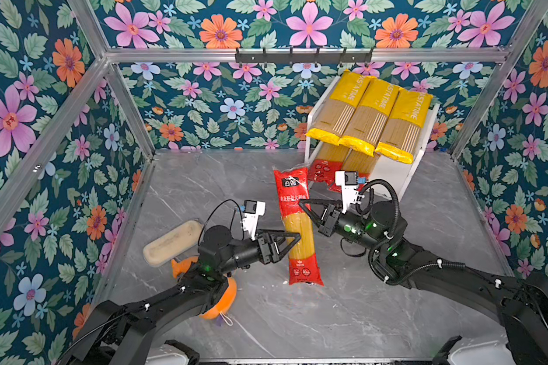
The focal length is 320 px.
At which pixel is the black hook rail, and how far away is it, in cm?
(344, 57), 93.6 cm
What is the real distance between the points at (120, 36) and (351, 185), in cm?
78.2
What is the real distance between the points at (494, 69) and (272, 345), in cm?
103.9
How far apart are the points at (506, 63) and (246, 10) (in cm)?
77.5
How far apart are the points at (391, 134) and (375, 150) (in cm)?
6.6
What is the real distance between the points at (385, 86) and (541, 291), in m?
0.616
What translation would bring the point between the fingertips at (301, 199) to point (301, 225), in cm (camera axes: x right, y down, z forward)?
0.0, 5.9, -0.1
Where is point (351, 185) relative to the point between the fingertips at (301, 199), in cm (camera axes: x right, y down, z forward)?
10.5, -3.4, -5.7
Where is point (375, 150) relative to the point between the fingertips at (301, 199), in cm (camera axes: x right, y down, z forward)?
17.4, -11.5, 1.2
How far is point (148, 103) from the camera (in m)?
1.102
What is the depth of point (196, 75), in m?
1.023
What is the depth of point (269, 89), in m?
1.068
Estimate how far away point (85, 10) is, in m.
0.842
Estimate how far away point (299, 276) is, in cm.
76.3
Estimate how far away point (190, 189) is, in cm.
112.3
